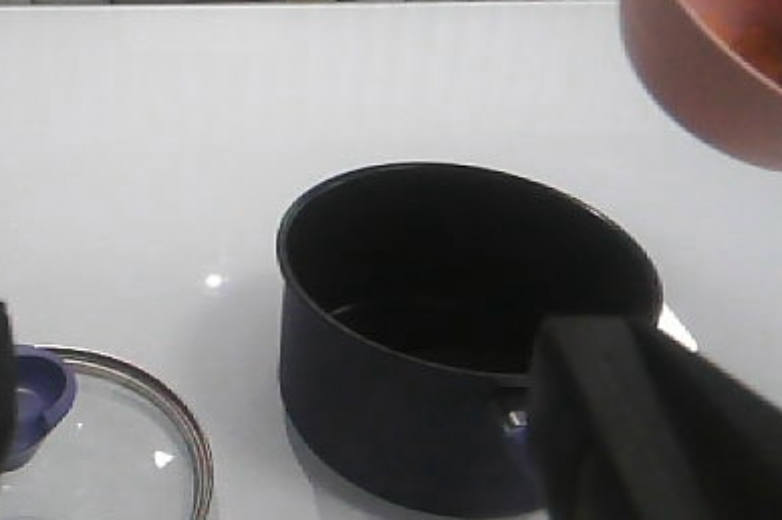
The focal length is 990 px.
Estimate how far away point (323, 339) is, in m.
0.405
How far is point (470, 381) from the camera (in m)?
0.373
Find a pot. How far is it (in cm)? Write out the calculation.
Position in the image: (460, 327)
Edges: (341, 475), (526, 180)
Span in the image = sqrt((526 - 341)^2 + (475 - 180)^2) = 348 px
True span ≈ 17.2 cm
Distance = focal length * true span / span in the image = 990 * 17.2 / 348 = 48.9 cm
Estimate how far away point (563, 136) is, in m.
0.753
